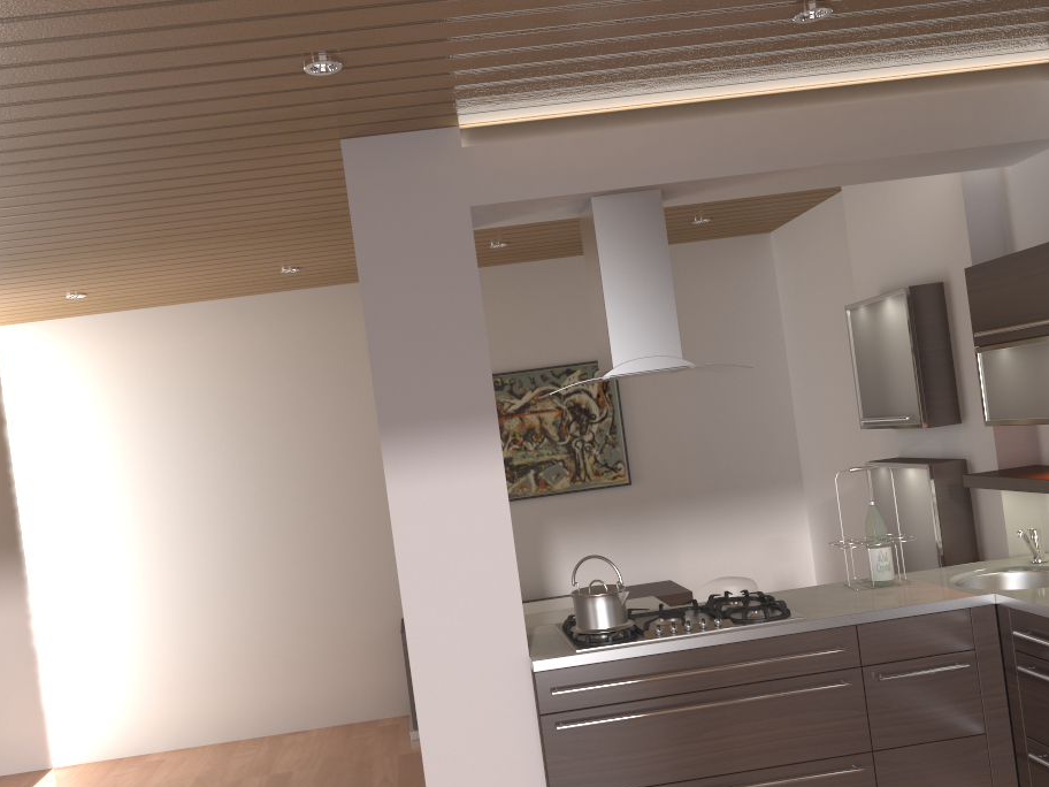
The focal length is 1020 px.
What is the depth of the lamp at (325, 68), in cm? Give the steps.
Edge pixels: (303, 69), (342, 65)
Real size: about 10.4 cm
Size in the image = sqrt((342 - 303)^2 + (69 - 65)^2) = 39 px
Depth = focal length * real size / size in the image = 1020 * 10.4 / 39 = 272.0 cm
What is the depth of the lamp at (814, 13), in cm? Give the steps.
Edge pixels: (794, 15), (832, 13)
Real size: about 10.2 cm
Size in the image = sqrt((832 - 794)^2 + (15 - 13)^2) = 38 px
Depth = focal length * real size / size in the image = 1020 * 10.2 / 38 = 273.8 cm
